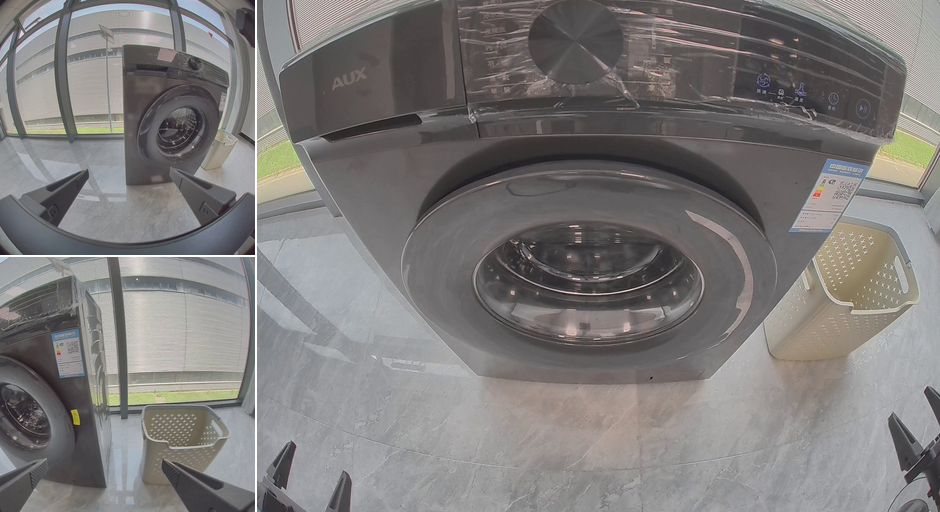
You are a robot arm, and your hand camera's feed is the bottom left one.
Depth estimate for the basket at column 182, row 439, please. 0.689m
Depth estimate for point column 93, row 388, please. 0.321m
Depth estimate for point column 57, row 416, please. 0.319m
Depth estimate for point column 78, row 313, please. 0.232m
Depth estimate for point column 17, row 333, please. 0.222m
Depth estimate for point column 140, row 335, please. 0.976m
